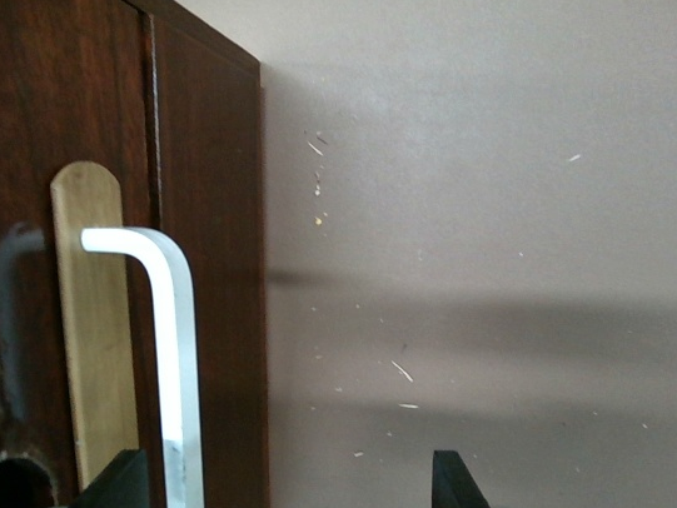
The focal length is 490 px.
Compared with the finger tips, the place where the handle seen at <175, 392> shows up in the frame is higher.
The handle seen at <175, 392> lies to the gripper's left.
